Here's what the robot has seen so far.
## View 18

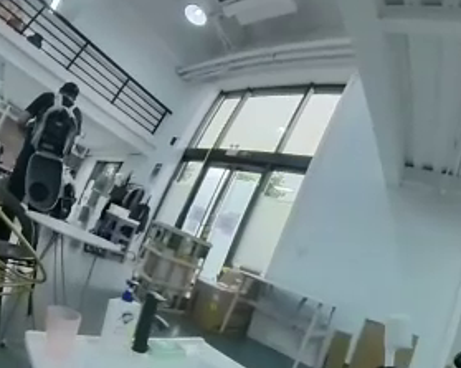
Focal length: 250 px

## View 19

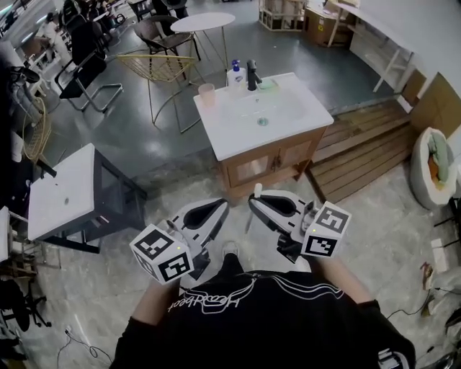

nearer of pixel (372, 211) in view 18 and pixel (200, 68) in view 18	Pixel (372, 211) in view 18
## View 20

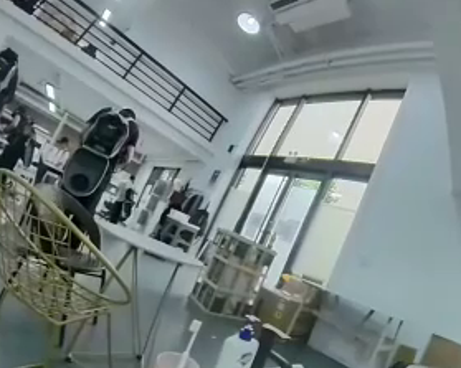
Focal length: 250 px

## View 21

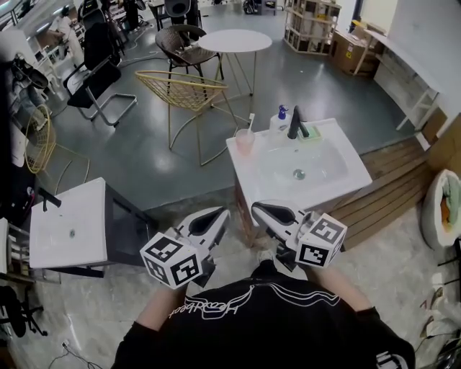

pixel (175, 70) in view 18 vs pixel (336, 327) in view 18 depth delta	476cm
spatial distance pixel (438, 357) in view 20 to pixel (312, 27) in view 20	581cm
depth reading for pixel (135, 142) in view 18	644cm
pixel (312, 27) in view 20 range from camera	468cm
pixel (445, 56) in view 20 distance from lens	116cm
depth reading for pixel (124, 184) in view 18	561cm
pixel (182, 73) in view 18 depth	705cm
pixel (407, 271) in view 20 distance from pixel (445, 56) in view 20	215cm
